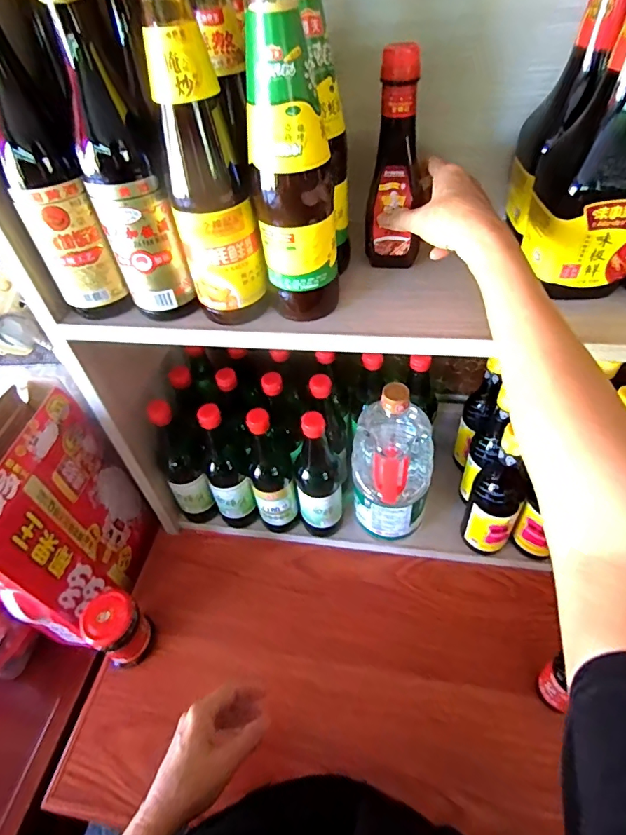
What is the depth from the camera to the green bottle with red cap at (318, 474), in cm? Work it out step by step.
Edge pixels: (313, 410), (322, 537)
True size across the view ≈ 18.6 cm
Apparent size = sqrt((322 - 313)^2 + (537 - 410)^2) = 127 px
Focal length ≈ 460 px
Depth = focal length * true size / apparent size = 460 * 18.6 / 127 = 67.4 cm
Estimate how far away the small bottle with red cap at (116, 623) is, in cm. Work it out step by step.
Edge pixels: (89, 601), (145, 656)
True size across the view ≈ 10.6 cm
Apparent size = sqrt((145 - 89)^2 + (656 - 601)^2) = 78 px
Depth = focal length * true size / apparent size = 460 * 10.6 / 78 = 62.5 cm
